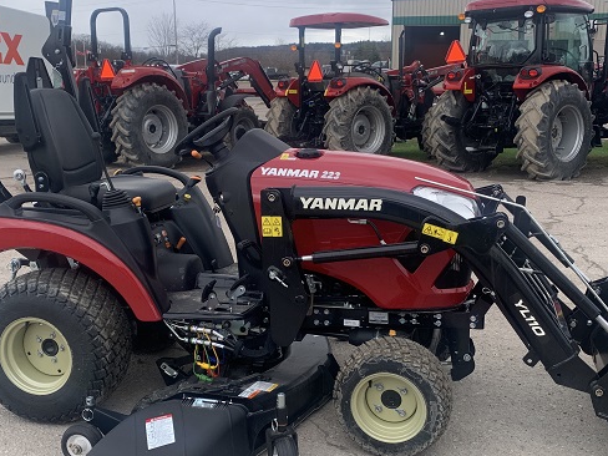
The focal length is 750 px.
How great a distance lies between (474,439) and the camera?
3.30 m

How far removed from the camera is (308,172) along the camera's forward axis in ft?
10.5

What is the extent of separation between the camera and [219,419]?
294cm

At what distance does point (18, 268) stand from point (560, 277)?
2.58 meters

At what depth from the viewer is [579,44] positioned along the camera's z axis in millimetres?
10796

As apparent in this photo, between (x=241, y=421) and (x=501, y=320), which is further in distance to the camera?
(x=501, y=320)

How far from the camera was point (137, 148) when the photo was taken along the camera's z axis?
11023 millimetres

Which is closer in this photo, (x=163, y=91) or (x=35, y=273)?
(x=35, y=273)

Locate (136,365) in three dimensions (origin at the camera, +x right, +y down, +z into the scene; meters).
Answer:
(-0.93, 0.76, 4.14)

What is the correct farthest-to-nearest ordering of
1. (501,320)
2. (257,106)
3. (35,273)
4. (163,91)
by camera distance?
(257,106) > (163,91) > (501,320) > (35,273)

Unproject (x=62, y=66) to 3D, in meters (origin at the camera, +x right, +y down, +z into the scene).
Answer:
(-1.31, -0.88, 4.12)

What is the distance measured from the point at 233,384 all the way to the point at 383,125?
895cm

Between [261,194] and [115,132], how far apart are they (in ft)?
27.3

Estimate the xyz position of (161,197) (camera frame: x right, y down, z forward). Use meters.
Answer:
(-0.74, -0.16, 3.92)

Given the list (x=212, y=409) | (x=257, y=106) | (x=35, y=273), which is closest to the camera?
(x=212, y=409)

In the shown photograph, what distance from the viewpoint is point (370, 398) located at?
3.15 metres

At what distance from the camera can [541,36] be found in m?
10.3

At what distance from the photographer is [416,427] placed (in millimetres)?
3069

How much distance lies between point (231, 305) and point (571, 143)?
8.33 meters

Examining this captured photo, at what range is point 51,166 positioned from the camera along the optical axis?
11.8 ft

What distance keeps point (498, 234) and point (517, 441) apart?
3.23 ft

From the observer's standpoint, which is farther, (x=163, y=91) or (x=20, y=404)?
(x=163, y=91)

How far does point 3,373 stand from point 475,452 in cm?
214
